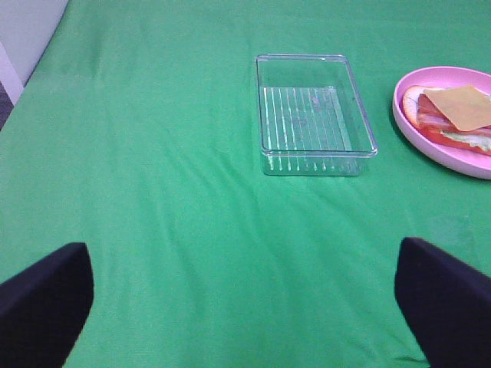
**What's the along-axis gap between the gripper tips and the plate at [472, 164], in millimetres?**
The forward offset of the plate at [472, 164] from the gripper's fingertips along the gripper's pointing direction is 322 millimetres.

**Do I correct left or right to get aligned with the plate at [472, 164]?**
Relative to the end effector, the plate at [472, 164] falls on the right.

